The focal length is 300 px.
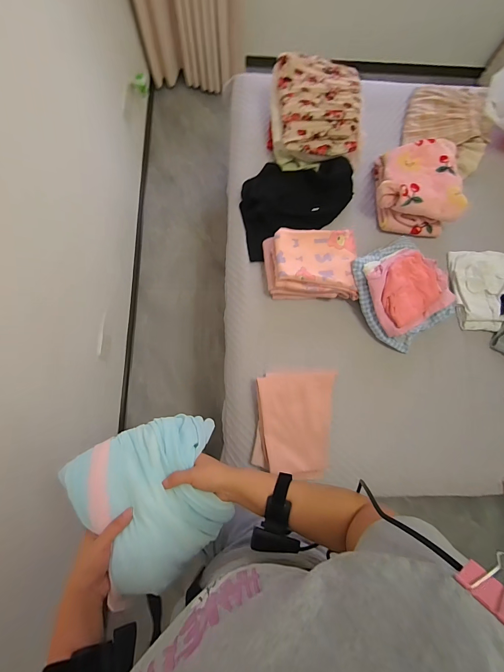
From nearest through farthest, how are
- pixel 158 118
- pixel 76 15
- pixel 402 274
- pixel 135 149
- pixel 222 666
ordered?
pixel 222 666 → pixel 402 274 → pixel 76 15 → pixel 135 149 → pixel 158 118

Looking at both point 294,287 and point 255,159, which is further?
point 255,159

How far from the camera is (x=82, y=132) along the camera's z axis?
1.092 m

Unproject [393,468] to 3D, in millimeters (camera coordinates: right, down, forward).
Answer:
(404, 380, 869)

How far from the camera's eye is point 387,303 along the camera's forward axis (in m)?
0.843

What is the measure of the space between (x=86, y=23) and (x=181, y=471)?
1.444m

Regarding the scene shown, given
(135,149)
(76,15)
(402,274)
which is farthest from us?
(135,149)

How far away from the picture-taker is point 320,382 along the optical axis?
34.39 inches

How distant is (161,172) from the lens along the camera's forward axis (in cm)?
162.6

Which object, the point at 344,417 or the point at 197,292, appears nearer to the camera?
the point at 344,417

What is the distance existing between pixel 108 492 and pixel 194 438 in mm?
158

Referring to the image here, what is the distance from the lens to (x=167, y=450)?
52.9 centimetres

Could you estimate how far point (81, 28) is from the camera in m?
1.009

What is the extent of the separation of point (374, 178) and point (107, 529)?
1189 millimetres

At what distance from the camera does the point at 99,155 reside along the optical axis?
117.3 centimetres

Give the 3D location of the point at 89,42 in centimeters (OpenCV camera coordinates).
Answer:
(-56.3, -101.7, 105.4)

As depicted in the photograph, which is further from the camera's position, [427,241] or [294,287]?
[427,241]

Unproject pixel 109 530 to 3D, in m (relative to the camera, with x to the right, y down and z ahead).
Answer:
(-0.219, 0.299, 0.466)

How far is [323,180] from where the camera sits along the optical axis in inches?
38.52

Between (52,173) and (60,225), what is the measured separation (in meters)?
0.167

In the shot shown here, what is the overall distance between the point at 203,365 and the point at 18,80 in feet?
3.638

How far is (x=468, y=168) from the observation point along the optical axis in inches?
41.31

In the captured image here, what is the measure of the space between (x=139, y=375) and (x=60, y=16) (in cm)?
123.7
